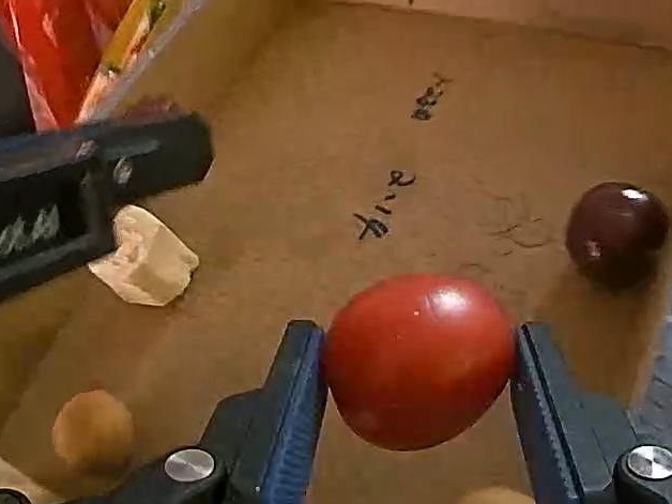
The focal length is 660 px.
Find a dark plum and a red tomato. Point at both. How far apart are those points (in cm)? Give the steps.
Dark plum: pixel (616, 234), depth ≈ 16.8 cm
Red tomato: pixel (420, 360), depth ≈ 10.5 cm
Gap in the image plane ≈ 5.4 cm
Depth gap = 16.8 - 10.5 = 6.3 cm
Distance = √(gap in the image plane² + depth gap²) = √(5.4² + 6.3²) = 8.3 cm
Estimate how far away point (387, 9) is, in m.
0.279
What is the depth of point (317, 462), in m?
0.170
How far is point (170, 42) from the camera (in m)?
0.257
